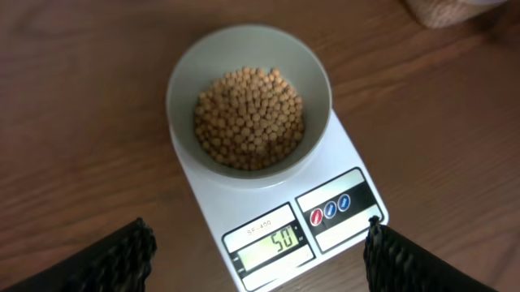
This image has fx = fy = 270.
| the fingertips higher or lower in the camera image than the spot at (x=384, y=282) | higher |
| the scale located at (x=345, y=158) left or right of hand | right |
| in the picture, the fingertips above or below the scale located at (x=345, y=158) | below |
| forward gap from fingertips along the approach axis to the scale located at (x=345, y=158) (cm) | 14.6 |
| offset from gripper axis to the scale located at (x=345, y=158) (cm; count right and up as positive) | [7.8, -4.7] |
